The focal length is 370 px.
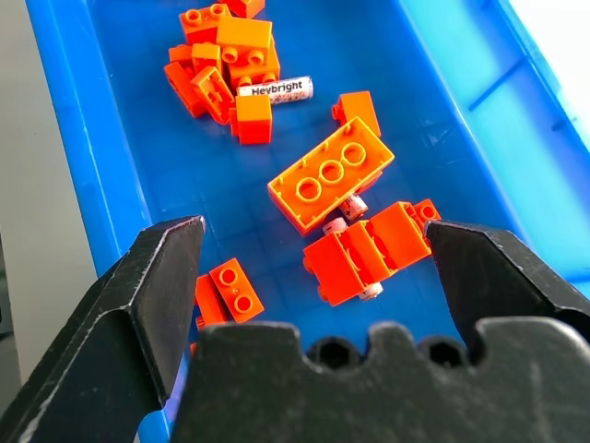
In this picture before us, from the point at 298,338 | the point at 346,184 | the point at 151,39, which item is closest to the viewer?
the point at 298,338

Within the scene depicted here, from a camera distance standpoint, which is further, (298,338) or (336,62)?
(336,62)

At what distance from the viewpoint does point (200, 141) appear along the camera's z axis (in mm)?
215

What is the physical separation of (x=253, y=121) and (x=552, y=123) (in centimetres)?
15.4

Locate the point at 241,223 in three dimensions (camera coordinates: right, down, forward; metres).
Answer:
(-0.027, 0.001, 0.204)

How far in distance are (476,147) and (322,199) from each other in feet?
0.37

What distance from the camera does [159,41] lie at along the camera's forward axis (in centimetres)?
23.2

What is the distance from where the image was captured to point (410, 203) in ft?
0.71

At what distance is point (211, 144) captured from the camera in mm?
216

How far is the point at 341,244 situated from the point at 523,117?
123mm

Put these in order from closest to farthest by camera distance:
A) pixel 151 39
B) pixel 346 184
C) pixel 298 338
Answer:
pixel 298 338 < pixel 346 184 < pixel 151 39

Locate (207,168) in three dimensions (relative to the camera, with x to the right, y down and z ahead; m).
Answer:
(-0.048, -0.031, 0.211)

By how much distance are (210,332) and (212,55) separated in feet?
0.60

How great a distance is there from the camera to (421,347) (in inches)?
2.17

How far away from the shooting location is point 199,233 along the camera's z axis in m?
0.11

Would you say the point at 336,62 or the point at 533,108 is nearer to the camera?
the point at 533,108

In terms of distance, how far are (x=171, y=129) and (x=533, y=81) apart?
19.9cm

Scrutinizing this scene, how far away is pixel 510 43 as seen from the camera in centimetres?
19.0

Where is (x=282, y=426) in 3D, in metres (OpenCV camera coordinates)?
(-0.001, 0.023, 0.041)

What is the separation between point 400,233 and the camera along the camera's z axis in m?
0.18

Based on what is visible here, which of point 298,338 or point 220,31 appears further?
point 220,31

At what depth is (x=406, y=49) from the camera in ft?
0.80

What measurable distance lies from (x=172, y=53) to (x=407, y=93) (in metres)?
0.15
